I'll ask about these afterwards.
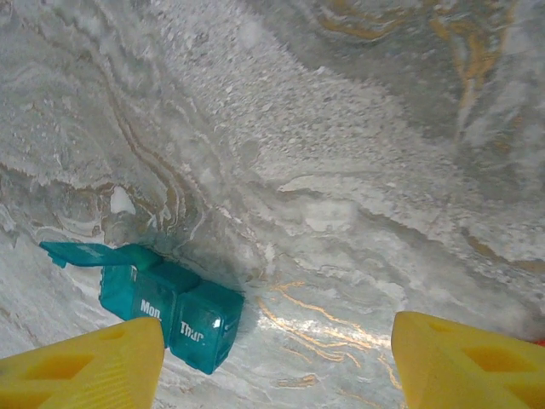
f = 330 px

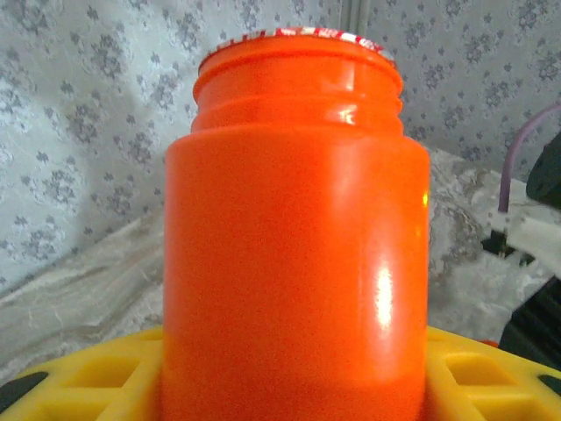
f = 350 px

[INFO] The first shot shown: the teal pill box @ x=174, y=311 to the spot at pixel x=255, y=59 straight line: 13.2 cm.
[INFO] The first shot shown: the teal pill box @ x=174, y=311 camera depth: 17.2 cm.
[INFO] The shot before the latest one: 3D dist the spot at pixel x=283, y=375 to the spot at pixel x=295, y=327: 3.1 cm.
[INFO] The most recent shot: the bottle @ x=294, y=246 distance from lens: 5.1 cm.
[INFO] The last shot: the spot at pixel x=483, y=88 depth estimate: 60.5 cm.
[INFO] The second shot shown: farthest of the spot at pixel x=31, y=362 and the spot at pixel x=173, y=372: The spot at pixel x=31, y=362.
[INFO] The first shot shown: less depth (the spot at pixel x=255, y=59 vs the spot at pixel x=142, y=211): The spot at pixel x=255, y=59.
